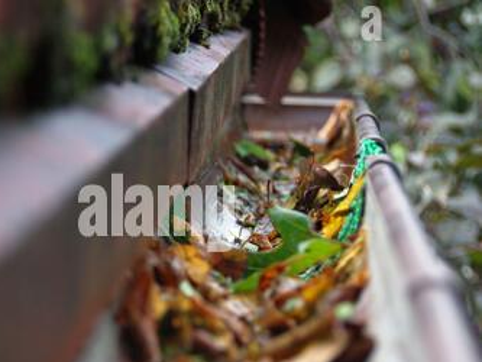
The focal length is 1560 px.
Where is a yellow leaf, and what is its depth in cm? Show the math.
Location: (342, 210)
Edges: (326, 236), (364, 177)
Span in the image = sqrt((364 - 326)**2 + (236 - 177)**2) = 70 px
True span ~ 4.9 cm
Depth = focal length * true span / span in the image = 1560 * 4.9 / 70 = 109.2 cm
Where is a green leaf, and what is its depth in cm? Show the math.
Location: (288, 249)
Edges: (232, 287), (314, 233)
Span in the image = sqrt((314 - 232)**2 + (287 - 233)**2) = 98 px
True span ~ 6.2 cm
Depth = focal length * true span / span in the image = 1560 * 6.2 / 98 = 98.7 cm
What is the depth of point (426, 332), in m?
0.69
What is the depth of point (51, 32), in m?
0.75
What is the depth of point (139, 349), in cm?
78.5
